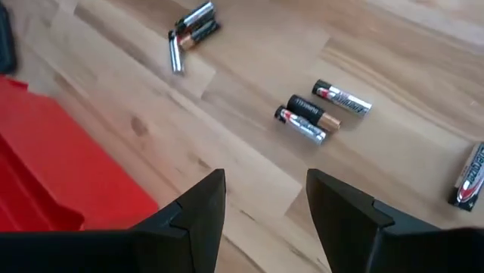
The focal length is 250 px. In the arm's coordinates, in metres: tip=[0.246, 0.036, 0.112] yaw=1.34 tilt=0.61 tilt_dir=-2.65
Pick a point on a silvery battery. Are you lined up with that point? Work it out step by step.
Silvery battery: pixel (464, 196)
Going straight down, the gripper lands at: (316, 168)
Gap right in the picture ≈ 0.102 m
Gap up in the picture ≈ -0.017 m
Picture right, in the arm's axes = (cos(yaw), sin(yaw)) = (cos(1.34), sin(1.34)) = (0.229, 0.973)
Picture up, in the arm's axes = (-sin(yaw), cos(yaw)) = (-0.973, 0.229)
Move = gap right * picture right + gap up * picture up = 0.102 * (0.229, 0.973) + (-0.017) * (-0.973, 0.229) = (0.040, 0.095) m
New position = tip + move = (0.246, 0.036) + (0.040, 0.095) = (0.286, 0.131) m
Distance to move = sqrt(0.040^2 + 0.095^2) = 0.103 m
Lined up (within 0.02 m)? 0.103 >= 0.02, so no
